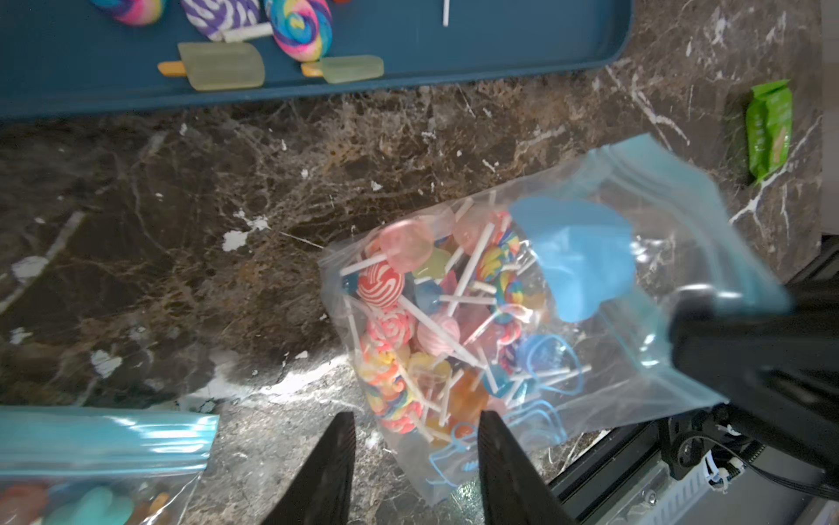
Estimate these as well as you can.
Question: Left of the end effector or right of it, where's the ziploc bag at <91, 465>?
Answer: left

